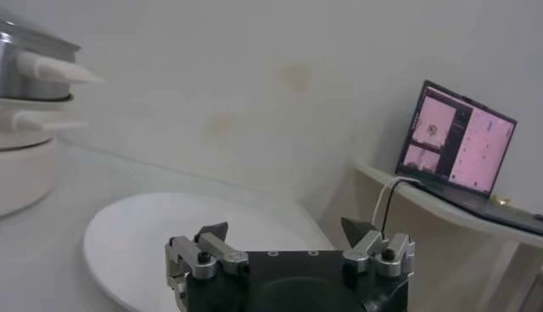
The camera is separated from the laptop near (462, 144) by 77.9 cm.
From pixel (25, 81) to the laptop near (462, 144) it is 93.2 cm.
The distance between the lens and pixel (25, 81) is 29.4 cm.
